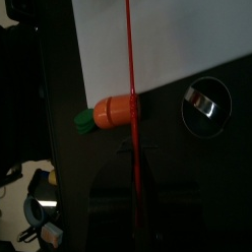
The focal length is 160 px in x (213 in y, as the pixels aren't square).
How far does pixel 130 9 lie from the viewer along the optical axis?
10.01 inches

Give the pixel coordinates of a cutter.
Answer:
(202, 103)

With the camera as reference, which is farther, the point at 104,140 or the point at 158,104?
the point at 104,140

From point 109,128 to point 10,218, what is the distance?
1.988 meters

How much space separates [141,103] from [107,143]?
0.275 ft

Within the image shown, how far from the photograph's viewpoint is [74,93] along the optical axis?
0.312 m

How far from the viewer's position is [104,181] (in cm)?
7.9

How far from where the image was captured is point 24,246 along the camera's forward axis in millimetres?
1444

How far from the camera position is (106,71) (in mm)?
279

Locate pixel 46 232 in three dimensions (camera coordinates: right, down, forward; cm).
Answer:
(-30.0, 29.9, 59.5)

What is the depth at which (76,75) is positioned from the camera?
1.009 ft

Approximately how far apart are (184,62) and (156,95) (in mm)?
52

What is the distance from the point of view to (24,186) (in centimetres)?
155.0

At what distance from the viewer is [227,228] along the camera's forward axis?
21.1cm

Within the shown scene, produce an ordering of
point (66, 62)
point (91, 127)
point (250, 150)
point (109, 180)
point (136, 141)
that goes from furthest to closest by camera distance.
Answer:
point (66, 62) > point (91, 127) > point (250, 150) > point (136, 141) > point (109, 180)

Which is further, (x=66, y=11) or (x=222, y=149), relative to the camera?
(x=66, y=11)

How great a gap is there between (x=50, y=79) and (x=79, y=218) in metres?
0.227

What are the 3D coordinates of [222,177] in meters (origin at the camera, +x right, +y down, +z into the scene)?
(0.130, 0.052, 0.210)
